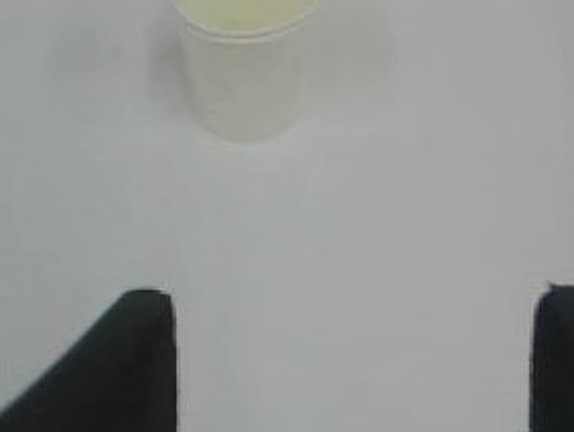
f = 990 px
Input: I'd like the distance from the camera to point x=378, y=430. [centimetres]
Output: Looks like 43.5 cm.
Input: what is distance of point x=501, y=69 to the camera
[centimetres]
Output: Looks like 56.8 cm.
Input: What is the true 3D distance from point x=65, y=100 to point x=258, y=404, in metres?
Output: 0.203 m
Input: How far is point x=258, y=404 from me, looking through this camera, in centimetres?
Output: 44.0 cm.
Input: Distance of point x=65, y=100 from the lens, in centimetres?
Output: Estimated at 53.8 cm.
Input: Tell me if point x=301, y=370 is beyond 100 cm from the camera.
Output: no
